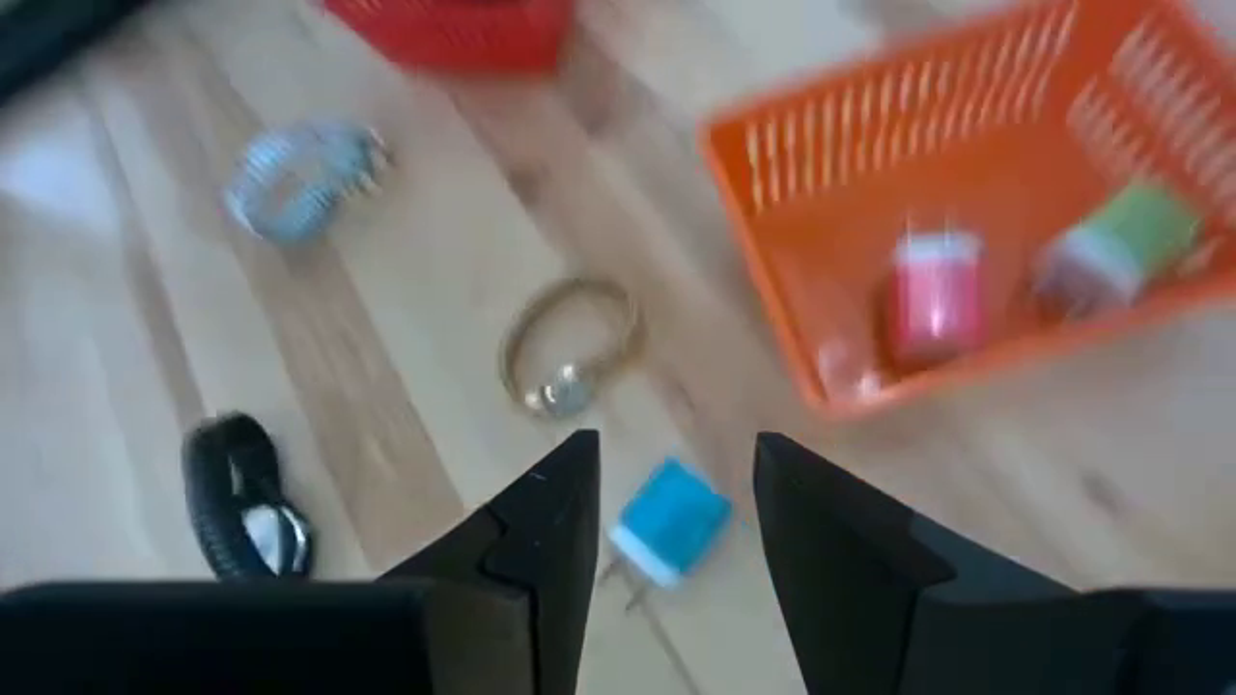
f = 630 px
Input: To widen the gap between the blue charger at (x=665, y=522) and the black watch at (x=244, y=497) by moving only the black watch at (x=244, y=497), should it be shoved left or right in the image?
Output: Left.
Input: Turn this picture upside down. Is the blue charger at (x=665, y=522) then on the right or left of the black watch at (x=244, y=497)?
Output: Left.
